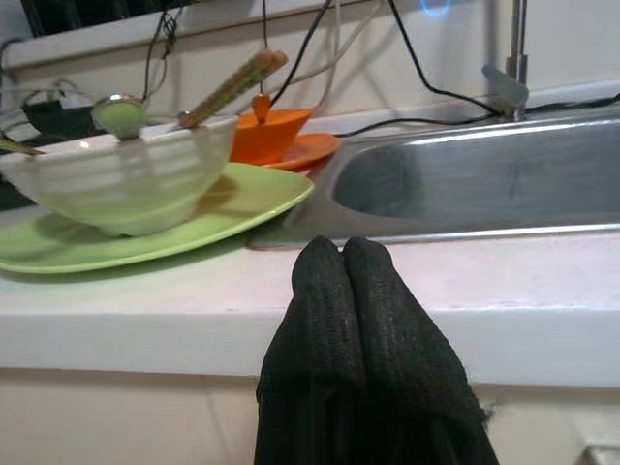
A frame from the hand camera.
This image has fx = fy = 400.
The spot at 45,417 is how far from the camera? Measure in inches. 9.8 in
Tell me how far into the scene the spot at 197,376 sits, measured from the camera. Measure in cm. 21.1 cm
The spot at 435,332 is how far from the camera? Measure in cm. 6.8 cm
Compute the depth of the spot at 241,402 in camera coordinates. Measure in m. 0.215 m
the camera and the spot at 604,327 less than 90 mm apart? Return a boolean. False
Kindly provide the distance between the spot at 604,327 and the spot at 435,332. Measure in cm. 12.2 cm
